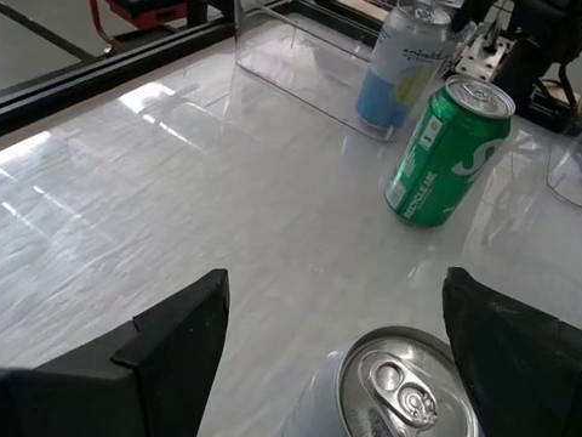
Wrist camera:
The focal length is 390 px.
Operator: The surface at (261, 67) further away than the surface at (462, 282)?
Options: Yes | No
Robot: Yes
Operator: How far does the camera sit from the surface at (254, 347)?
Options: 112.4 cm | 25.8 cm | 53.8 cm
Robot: 25.8 cm
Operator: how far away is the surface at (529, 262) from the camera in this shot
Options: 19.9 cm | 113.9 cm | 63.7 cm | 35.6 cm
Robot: 35.6 cm
